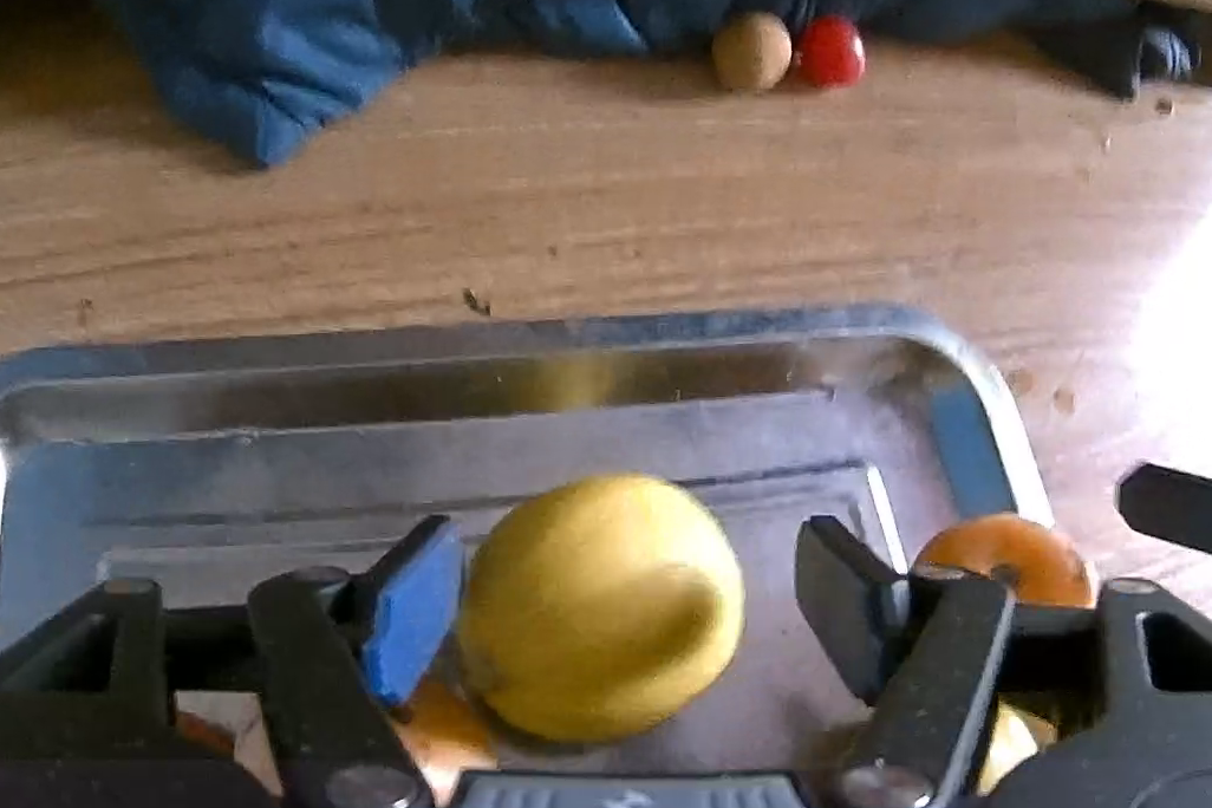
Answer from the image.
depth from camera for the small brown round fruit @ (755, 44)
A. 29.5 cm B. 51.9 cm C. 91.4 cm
A
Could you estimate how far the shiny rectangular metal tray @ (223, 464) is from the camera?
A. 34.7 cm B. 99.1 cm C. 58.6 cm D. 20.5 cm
D
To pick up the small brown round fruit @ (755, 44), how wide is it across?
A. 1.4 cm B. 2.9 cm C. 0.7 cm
B
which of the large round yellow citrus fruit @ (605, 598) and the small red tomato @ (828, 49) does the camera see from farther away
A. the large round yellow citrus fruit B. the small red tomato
B
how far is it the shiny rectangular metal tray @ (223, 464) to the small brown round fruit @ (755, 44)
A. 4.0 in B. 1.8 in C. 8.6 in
C
